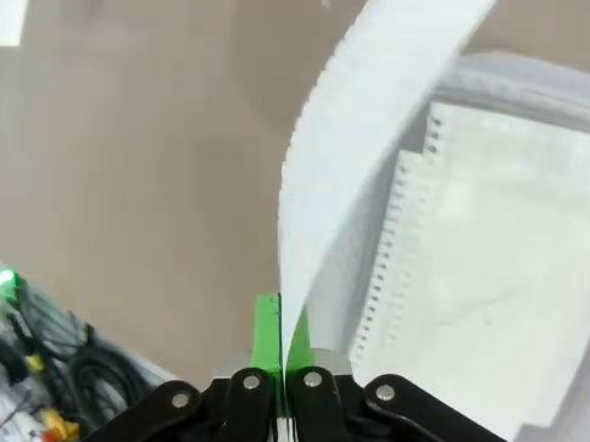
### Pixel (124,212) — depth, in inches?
15.5 in

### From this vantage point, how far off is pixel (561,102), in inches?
7.7 in

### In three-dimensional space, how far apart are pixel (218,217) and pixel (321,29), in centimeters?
16.2 cm

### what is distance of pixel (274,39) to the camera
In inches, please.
11.5 in

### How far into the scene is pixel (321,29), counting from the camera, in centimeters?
27.7 cm

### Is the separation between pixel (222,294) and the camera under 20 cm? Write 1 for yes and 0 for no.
0

